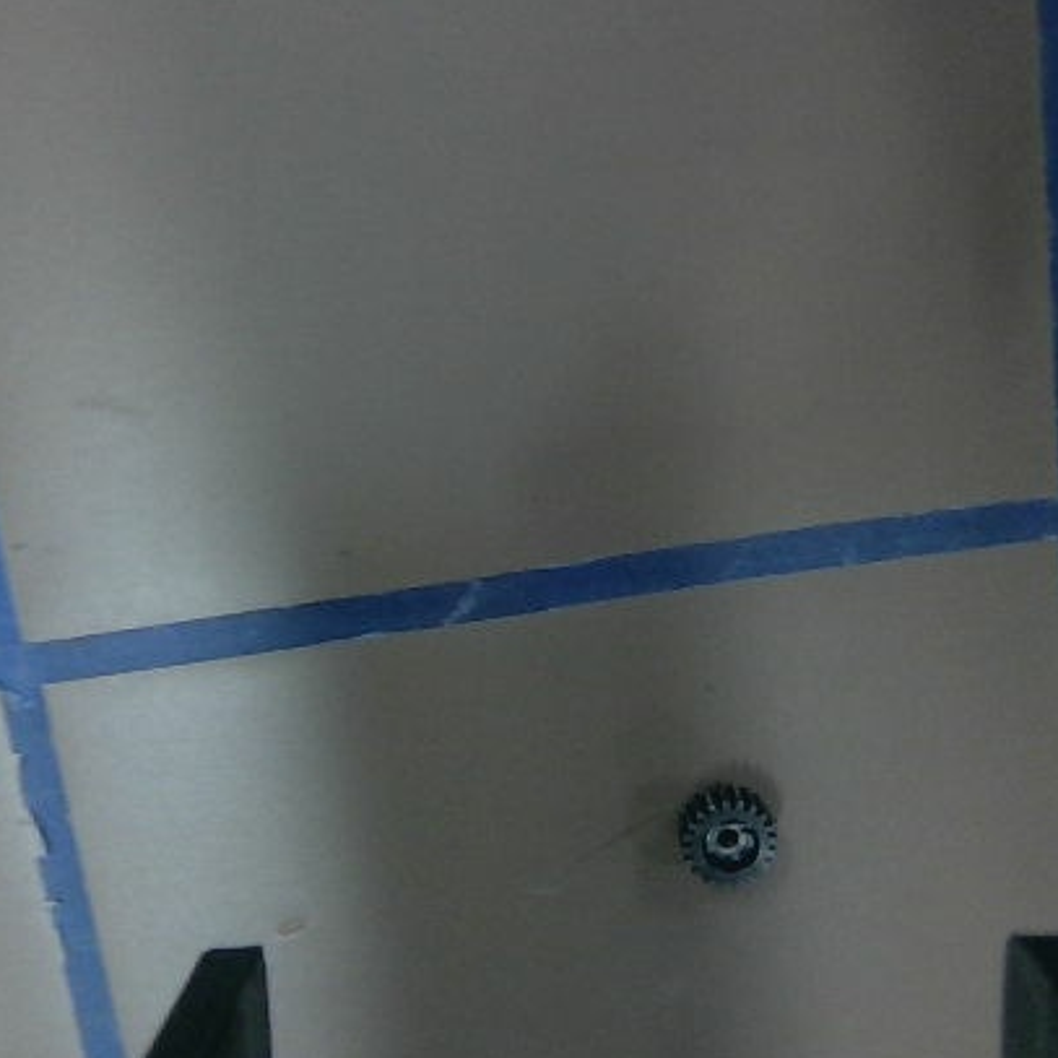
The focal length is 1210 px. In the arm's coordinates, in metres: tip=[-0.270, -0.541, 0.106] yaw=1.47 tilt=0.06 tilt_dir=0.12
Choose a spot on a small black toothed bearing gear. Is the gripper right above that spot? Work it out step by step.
Small black toothed bearing gear: at (726, 827)
Spot straight below the gripper: (585, 698)
Error right in the image ~ 0.031 m
Error up in the image ~ -0.030 m
Image right, in the arm's axes = (cos(yaw), sin(yaw)) = (cos(1.47), sin(1.47)) = (0.101, 0.995)
Image up, in the arm's axes = (-sin(yaw), cos(yaw)) = (-0.995, 0.101)
Move = error right * image right + error up * image up = 0.031 * (0.101, 0.995) + (-0.030) * (-0.995, 0.101) = (0.033, 0.028) m
New position = tip + move = (-0.270, -0.541) + (0.033, 0.028) = (-0.237, -0.513) m
Length of the move = sqrt(0.033**2 + 0.028**2) = 0.043 m
Lined up (within 0.02 m)? 0.043 >= 0.02, so no
